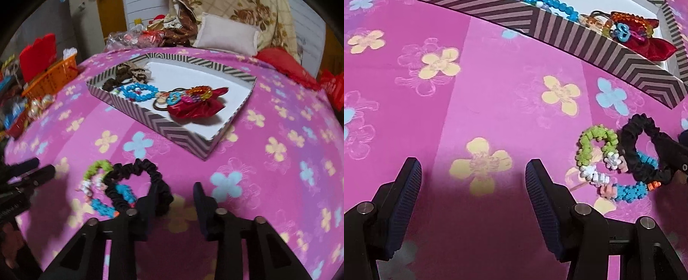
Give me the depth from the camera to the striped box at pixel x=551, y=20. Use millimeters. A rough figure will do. 191
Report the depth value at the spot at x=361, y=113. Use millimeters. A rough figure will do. 151
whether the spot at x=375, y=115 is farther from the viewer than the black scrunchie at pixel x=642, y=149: No.
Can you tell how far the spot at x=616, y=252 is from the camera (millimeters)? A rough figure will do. 76
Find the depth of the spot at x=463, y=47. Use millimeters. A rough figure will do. 199
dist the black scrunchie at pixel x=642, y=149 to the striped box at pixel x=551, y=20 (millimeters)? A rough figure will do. 140
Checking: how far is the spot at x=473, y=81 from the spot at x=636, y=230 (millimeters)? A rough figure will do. 157
